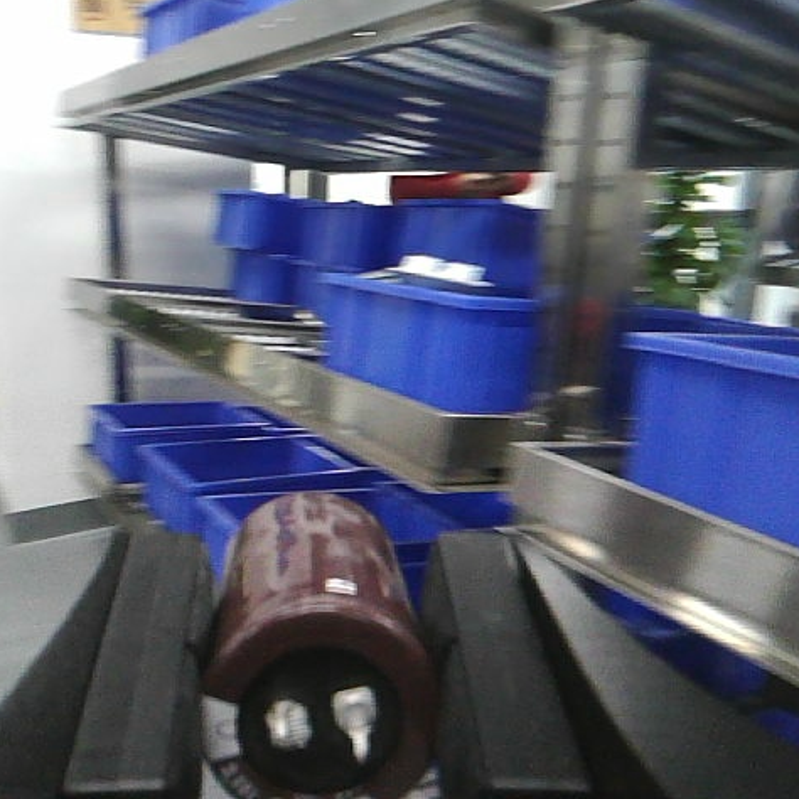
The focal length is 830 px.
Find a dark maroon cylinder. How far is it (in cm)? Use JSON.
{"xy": [314, 580], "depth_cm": 10.5}
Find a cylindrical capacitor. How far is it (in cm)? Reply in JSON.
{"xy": [322, 664], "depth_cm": 10.1}
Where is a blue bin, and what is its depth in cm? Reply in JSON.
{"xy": [745, 428], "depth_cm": 76.0}
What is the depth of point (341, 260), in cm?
178.2
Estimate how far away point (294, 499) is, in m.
0.130
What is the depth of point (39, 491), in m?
2.933
